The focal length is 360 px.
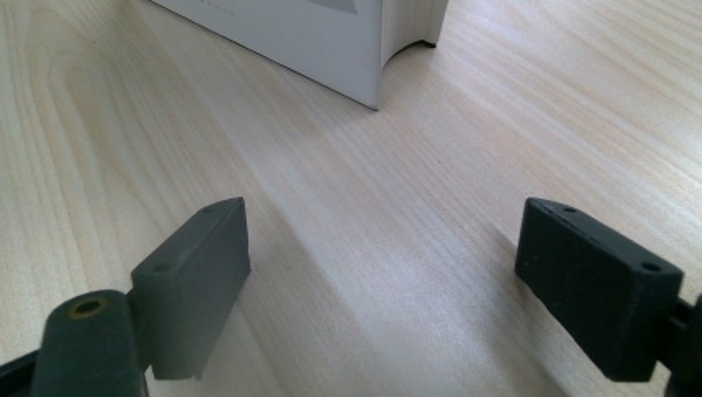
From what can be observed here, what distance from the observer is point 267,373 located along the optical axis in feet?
0.30

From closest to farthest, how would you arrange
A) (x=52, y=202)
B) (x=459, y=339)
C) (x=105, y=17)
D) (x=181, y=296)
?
(x=181, y=296)
(x=459, y=339)
(x=52, y=202)
(x=105, y=17)

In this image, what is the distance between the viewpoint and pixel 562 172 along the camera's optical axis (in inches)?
4.74

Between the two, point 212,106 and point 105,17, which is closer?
point 212,106

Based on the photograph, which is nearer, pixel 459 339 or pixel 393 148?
pixel 459 339

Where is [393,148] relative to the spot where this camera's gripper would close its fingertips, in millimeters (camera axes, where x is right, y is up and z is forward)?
(6, 24, 13)

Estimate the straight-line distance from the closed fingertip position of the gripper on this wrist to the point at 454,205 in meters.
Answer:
0.03

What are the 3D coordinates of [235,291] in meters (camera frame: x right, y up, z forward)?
(-0.029, -0.024, 0.091)

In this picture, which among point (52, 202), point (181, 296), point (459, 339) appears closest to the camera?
point (181, 296)

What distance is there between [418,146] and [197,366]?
93 millimetres

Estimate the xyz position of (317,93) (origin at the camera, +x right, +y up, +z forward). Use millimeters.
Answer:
(-13, 40, 139)

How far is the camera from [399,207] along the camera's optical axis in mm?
114

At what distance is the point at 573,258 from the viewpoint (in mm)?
71

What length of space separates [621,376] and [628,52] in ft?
0.47

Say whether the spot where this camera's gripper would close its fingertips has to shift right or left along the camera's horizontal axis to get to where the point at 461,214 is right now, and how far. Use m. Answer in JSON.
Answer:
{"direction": "right", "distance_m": 0.026}

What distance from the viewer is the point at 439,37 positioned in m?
0.15

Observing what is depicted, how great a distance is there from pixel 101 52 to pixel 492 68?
163 mm

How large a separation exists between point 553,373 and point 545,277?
30mm

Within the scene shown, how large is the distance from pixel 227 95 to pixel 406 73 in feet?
0.23

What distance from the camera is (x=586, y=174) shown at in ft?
0.39

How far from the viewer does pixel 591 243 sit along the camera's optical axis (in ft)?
0.22

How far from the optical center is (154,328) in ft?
0.20

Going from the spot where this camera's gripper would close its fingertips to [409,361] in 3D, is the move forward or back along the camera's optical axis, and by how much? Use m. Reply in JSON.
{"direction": "back", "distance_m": 0.020}

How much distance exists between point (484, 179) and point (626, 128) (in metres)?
0.06

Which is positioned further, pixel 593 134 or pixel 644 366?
pixel 593 134

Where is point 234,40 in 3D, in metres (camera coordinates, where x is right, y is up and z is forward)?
(-0.049, 0.067, 0.153)

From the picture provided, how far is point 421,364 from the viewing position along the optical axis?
9.2 cm
